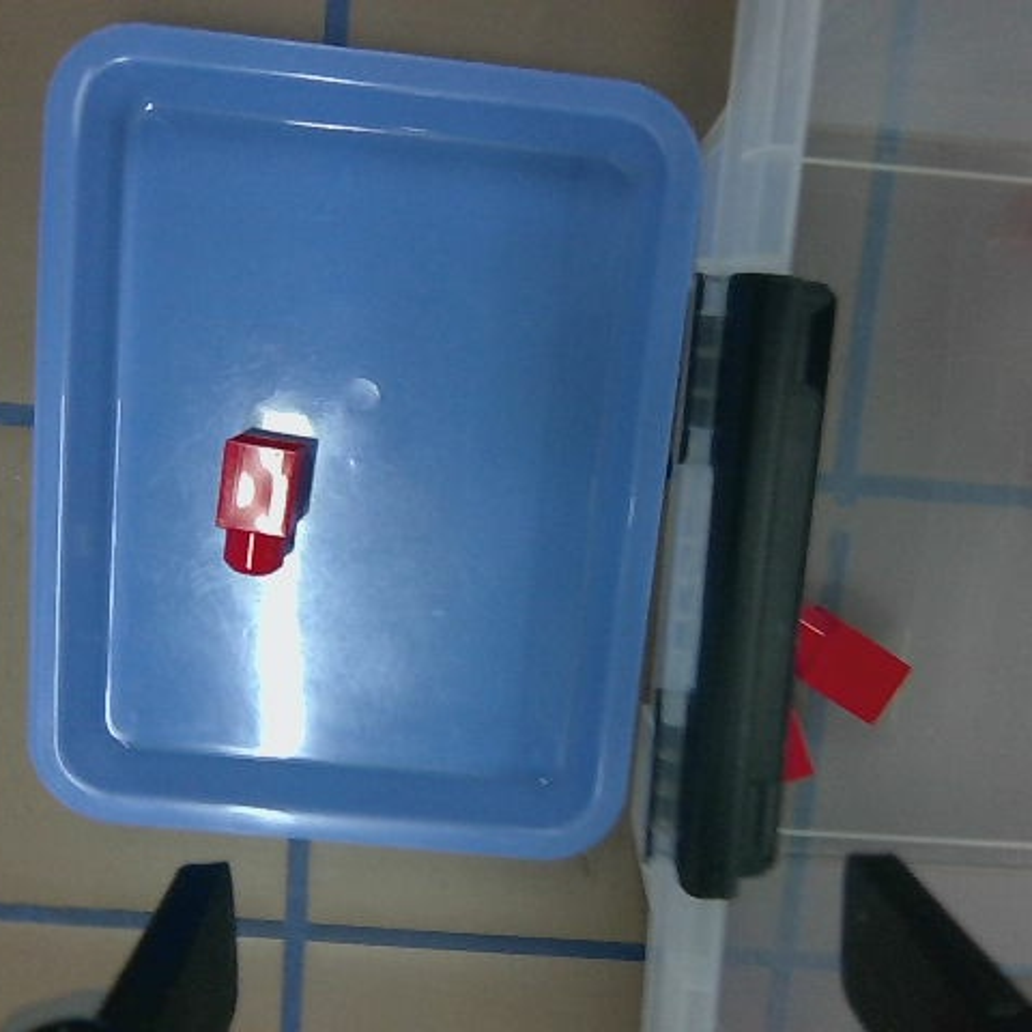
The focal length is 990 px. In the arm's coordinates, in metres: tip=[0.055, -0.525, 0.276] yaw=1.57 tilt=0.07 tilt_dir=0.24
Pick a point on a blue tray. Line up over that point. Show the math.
Blue tray: at (469, 282)
Going straight down, the gripper lands at: (473, 543)
Gap right in the picture ≈ 0.000 m
Gap up in the picture ≈ 0.111 m
Picture right, in the arm's axes = (cos(yaw), sin(yaw)) = (cos(1.57), sin(1.57)) = (0.001, 1.000)
Picture up, in the arm's axes = (-sin(yaw), cos(yaw)) = (-1.000, 0.001)
Move = gap right · picture right + gap up · picture up = 0.000 · (0.001, 1.000) + 0.111 · (-1.000, 0.001) = (-0.111, 0.000) m
New position = tip + move = (0.055, -0.525) + (-0.111, 0.000) = (-0.056, -0.525) m
Length of the move = √((-0.111)² + 0.000²) = 0.111 m
Lined up before the move (within 0.02 m)? 0.111 ≥ 0.02, so no
